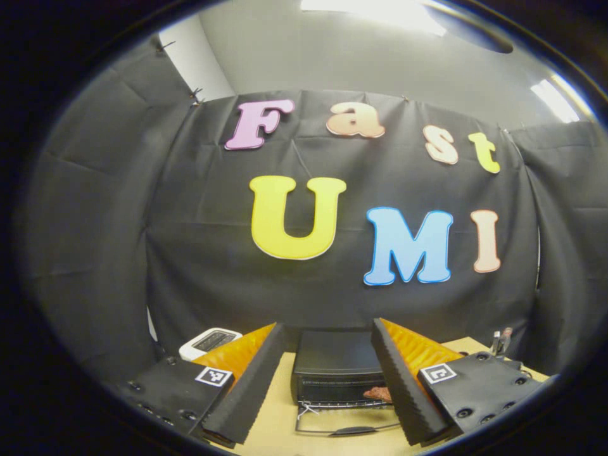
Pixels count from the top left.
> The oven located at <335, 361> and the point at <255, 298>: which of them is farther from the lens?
The point at <255, 298>.
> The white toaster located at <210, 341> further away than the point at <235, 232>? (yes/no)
No.
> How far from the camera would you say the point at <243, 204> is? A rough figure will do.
0.74 m.
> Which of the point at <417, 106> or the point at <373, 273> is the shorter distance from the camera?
The point at <373, 273>.
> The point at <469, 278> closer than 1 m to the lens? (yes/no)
Yes.
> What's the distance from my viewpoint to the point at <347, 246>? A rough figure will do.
0.69 m.
